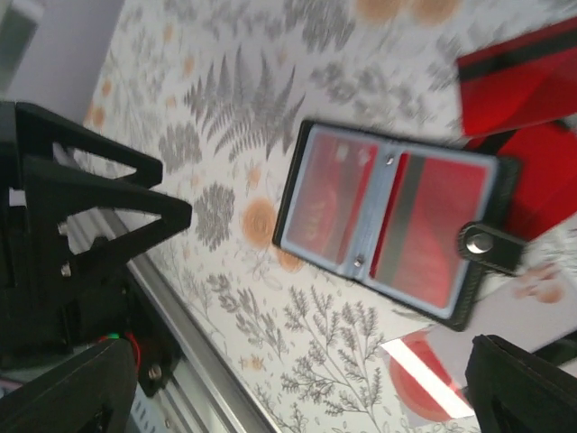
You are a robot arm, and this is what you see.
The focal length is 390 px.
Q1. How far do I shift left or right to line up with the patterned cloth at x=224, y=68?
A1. Left: 0.079 metres.

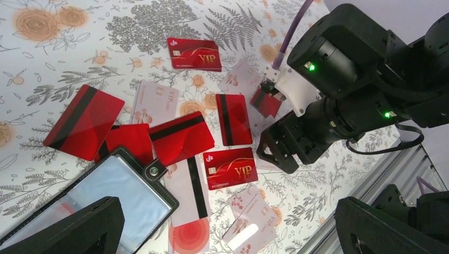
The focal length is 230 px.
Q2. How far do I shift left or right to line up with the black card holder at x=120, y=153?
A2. Left: 0.130 metres.

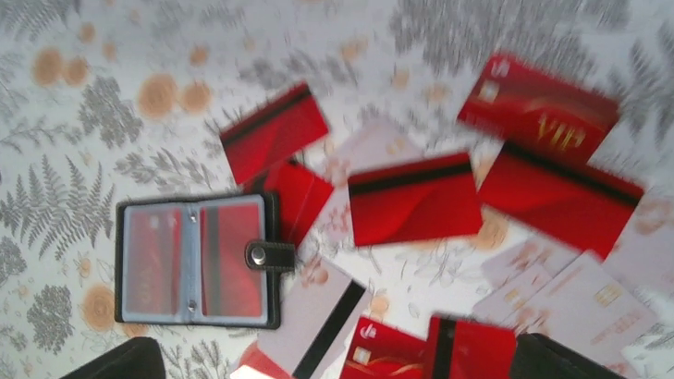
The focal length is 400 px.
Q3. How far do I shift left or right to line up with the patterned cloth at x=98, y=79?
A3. Left: 0.235 metres.

